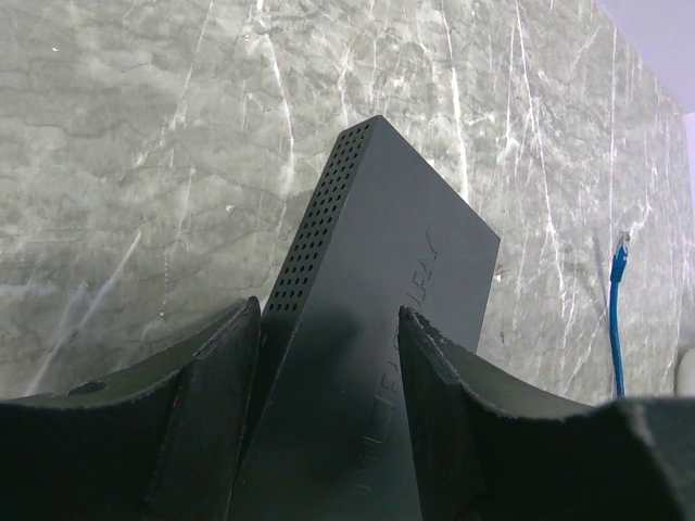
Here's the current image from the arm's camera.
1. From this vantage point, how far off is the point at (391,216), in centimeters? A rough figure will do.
17
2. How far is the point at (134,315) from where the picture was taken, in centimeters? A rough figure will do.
13
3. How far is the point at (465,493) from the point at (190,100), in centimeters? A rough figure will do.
14
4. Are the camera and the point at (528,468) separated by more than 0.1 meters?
no
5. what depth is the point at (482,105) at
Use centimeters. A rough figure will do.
27
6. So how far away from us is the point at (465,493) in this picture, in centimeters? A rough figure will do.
7
